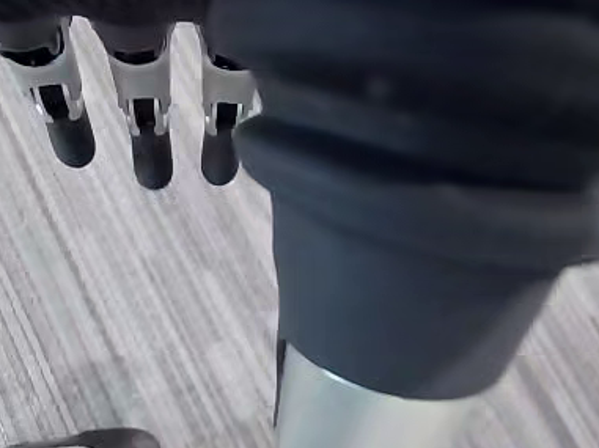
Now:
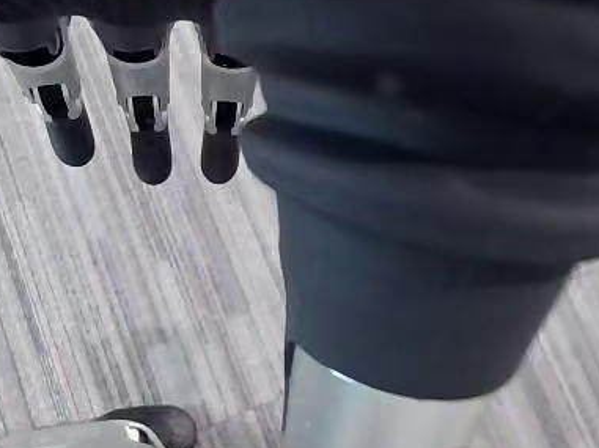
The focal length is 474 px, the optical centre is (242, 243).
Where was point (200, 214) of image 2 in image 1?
[234, 227]
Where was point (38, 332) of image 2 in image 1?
[112, 341]
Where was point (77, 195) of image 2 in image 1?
[130, 218]
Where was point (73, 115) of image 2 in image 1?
on the gripper
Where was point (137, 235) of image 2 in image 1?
[185, 249]
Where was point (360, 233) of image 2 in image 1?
on the gripper
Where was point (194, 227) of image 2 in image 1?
[231, 238]
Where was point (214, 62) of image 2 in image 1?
on the gripper
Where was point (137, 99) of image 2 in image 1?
on the gripper
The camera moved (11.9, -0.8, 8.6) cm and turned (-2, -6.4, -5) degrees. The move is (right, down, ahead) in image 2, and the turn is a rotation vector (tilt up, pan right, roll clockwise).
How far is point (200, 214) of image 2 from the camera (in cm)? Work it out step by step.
Match in image 1: (234, 227)
Lens distortion: small
With the camera's turn undone = (234, 227) rotated by (2, 6.4, 5) degrees = (289, 212)
Shift in x = 289 - 200 = 89 px
Pixels from centre = 289 - 242 = 47 px
Depth = (focal length · move right - pixels from centre · move ahead) / shift = (474 · 11.9 - 47 · 8.6) / 89 = (5640.6 - 404.2) / 89 = 5236.4 / 89 = 58.8 cm
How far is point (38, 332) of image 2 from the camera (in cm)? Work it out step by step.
Match in image 1: (112, 341)
Lens distortion: small
With the camera's turn undone = (112, 341) rotated by (2, 6.4, 5) degrees = (161, 313)
Shift in x = 161 - 38 = 123 px
Pixels from centre = 161 - 242 = -81 px
Depth = (focal length · move right - pixels from centre · move ahead) / shift = (474 · 11.9 - (-81) · 8.6) / 123 = (5640.6 - (-696.6)) / 123 = 6337.2 / 123 = 51.5 cm
